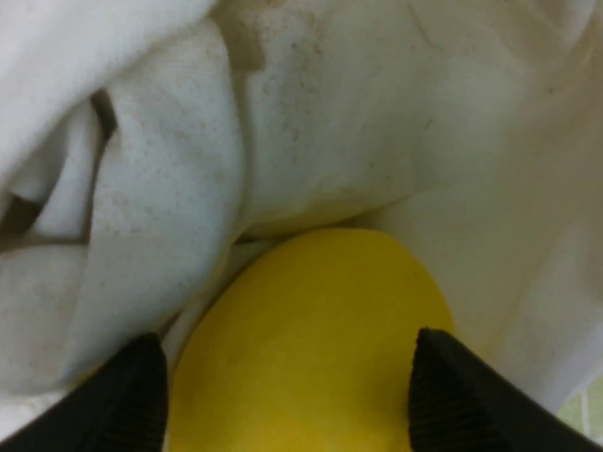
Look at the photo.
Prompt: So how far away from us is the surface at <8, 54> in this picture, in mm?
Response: The surface at <8, 54> appears at a camera distance of 94 mm.

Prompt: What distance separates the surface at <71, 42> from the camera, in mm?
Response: The estimated depth of the surface at <71, 42> from the camera is 92 mm.

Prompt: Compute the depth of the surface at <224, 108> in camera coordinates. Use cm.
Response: The surface at <224, 108> has a depth from the camera of 10.9 cm.

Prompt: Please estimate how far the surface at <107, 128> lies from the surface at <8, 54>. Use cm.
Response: A straight line from the surface at <107, 128> to the surface at <8, 54> would be 2.1 cm long.

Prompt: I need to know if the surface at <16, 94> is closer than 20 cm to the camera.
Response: Yes

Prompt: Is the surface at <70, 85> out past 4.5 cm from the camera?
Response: Yes

